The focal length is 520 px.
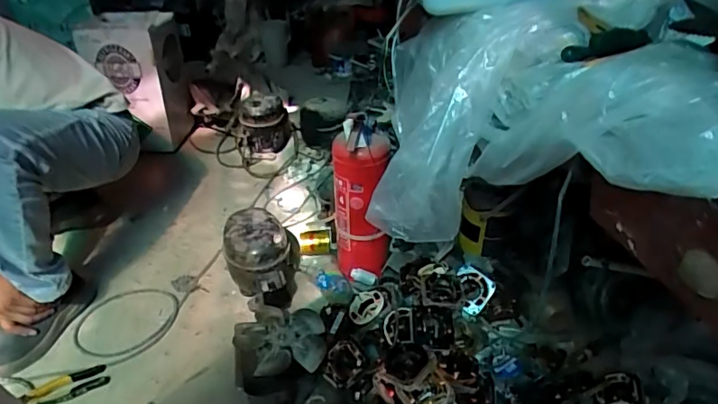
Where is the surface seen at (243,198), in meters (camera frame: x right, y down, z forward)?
(-0.348, -0.009, 1.547)

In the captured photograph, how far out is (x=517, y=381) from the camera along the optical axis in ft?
3.213

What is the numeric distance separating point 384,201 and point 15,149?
2.056ft

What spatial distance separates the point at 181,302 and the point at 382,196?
2.279 ft

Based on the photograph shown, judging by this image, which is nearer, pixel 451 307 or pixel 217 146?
pixel 451 307

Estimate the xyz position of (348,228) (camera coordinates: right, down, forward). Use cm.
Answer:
(-2.4, 6.1, 117.6)

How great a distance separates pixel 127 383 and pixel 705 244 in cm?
100.3

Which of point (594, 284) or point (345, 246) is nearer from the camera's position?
point (594, 284)

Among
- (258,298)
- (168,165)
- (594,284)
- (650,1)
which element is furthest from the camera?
(168,165)

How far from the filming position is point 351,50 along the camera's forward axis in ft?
6.713

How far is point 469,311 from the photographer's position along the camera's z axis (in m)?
1.046

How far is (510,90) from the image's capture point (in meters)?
0.628

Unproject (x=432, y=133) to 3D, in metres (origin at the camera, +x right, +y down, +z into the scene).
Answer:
(0.099, -0.093, 0.694)

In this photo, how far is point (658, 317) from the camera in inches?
41.19

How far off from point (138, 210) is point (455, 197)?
106.5 cm

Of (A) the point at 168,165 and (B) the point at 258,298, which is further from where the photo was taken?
(A) the point at 168,165

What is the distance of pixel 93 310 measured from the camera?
3.780 ft

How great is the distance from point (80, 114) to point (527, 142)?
897 mm

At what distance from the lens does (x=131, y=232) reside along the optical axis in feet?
4.534

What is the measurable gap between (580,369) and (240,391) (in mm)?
690

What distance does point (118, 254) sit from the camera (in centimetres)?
131.8

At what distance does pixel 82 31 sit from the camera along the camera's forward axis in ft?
4.800

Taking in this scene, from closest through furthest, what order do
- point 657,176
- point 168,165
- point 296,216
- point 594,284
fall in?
point 657,176
point 594,284
point 296,216
point 168,165
